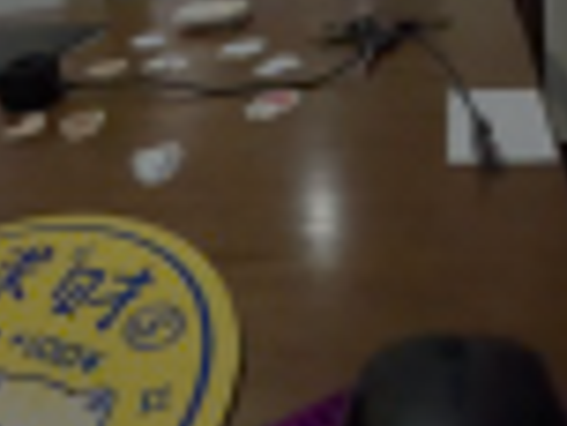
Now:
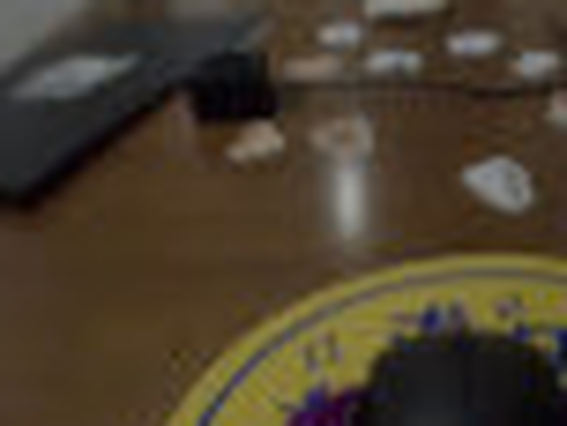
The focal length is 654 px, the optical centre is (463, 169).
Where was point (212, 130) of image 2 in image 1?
[6, 116]
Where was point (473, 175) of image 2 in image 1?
[142, 155]
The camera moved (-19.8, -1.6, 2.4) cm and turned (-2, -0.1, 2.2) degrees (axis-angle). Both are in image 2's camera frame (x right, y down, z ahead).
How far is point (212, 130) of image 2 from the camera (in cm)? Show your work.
Match in image 1: (6, 116)
Lens distortion: too large to triangulate
Depth by eye ≈ 39.1 cm
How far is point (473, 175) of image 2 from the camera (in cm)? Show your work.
Match in image 1: (142, 155)
Lens distortion: too large to triangulate
Depth by eye ≈ 33.6 cm
